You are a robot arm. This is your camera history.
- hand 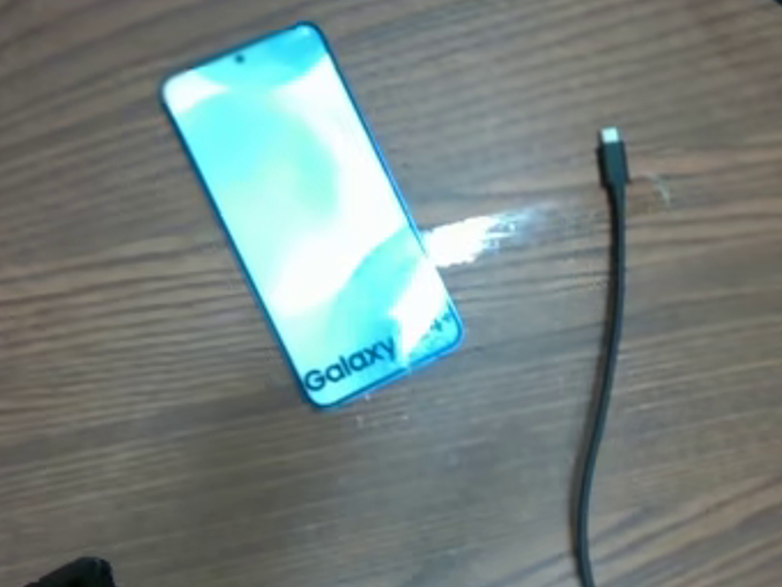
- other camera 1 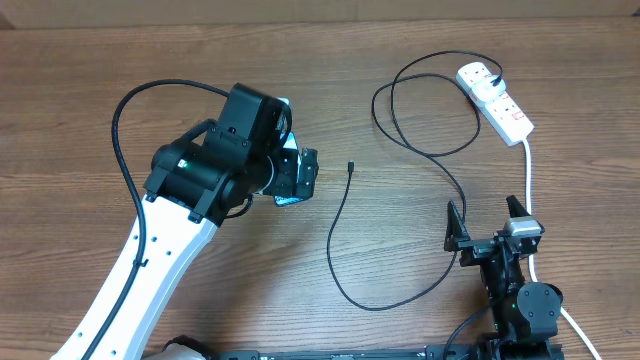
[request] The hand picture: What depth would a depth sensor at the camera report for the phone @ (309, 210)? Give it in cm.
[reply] ~32.3 cm
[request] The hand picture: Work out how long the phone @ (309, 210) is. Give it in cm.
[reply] ~15.6 cm
